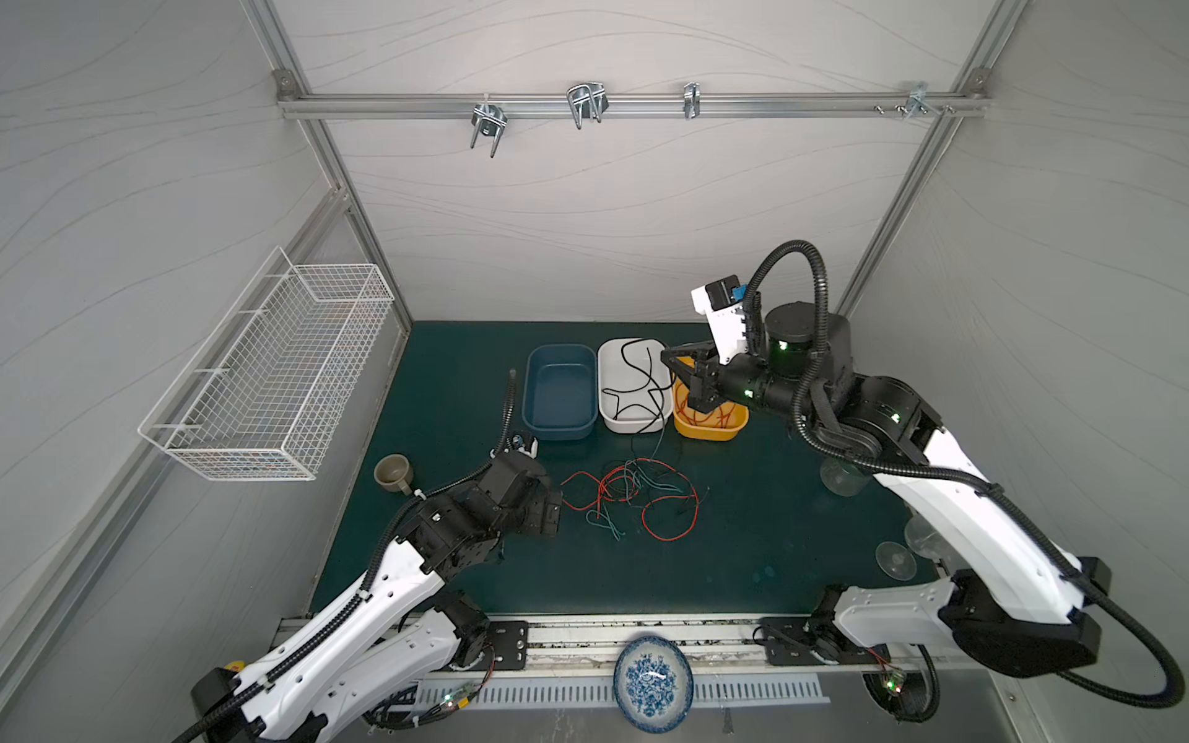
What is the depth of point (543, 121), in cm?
87.3
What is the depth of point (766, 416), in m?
0.473
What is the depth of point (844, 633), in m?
0.634
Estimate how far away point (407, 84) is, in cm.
81.2
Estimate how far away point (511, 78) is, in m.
0.794
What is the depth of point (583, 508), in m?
0.884
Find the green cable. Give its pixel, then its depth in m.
(630, 538), 0.868 m
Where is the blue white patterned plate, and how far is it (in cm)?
(653, 682), 71.0 cm
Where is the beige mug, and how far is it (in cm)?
(392, 472), 93.0 cm
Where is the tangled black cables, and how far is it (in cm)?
(597, 544), 86.2 cm
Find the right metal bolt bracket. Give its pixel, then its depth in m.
(918, 101), 0.780 m
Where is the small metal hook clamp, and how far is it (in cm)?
(692, 106), 79.3 cm
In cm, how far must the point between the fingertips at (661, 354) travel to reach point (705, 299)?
11.4
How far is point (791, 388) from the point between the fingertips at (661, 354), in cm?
19.9
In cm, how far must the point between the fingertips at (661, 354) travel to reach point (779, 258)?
21.7
